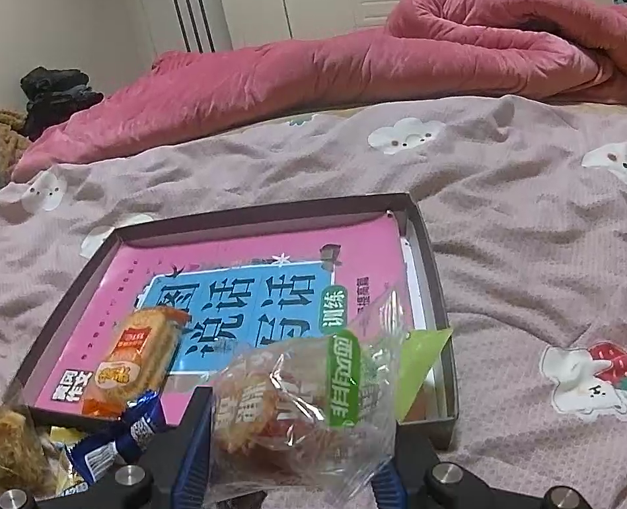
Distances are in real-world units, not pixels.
Going straight from point (598, 222) to point (143, 230) covers 43.6 cm.
In camera coordinates, point (172, 12) has a depth of 275.4 cm.
The actual distance between point (172, 12) and point (234, 486) is close to 354.6 cm.
